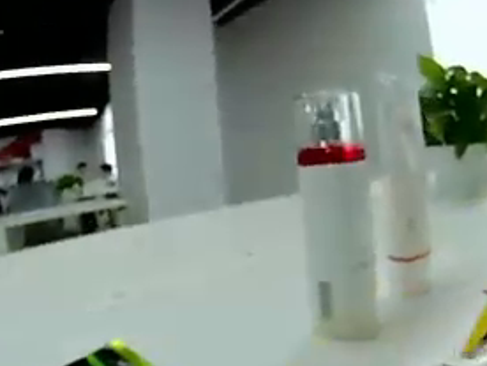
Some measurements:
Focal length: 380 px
Operator: longest dimension the white bottle at column 334, row 177
[A] 0.050 m
[B] 0.163 m
[C] 0.090 m
Robot: B
Operator: Of the potted plant at column 466, row 126 and the white bottle at column 334, row 177, which is a longer way from the camera?
[A] the white bottle
[B] the potted plant
Robot: B
Operator: What's the actual width across the white bottle at column 334, row 177?
[A] 0.044 m
[B] 0.081 m
Robot: A
